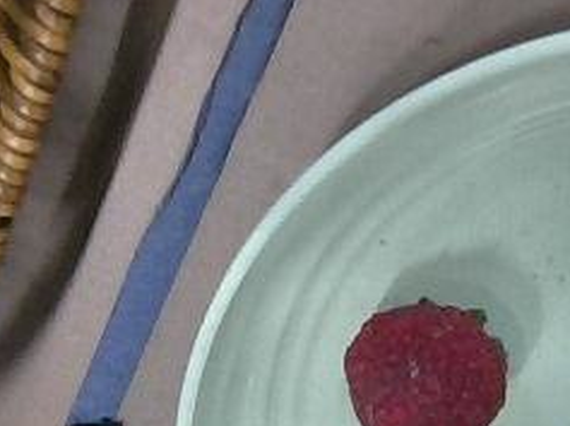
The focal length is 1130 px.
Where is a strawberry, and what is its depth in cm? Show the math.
Pixel: (426, 367)
Opposite edges: (355, 404), (506, 357)
Span in the image = sqrt((506 - 355)**2 + (404 - 357)**2) = 158 px
True span ~ 3.0 cm
Depth = focal length * true span / span in the image = 1130 * 3.0 / 158 = 21.5 cm
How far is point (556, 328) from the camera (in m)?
0.223
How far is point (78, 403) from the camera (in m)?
0.256
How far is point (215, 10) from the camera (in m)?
0.219
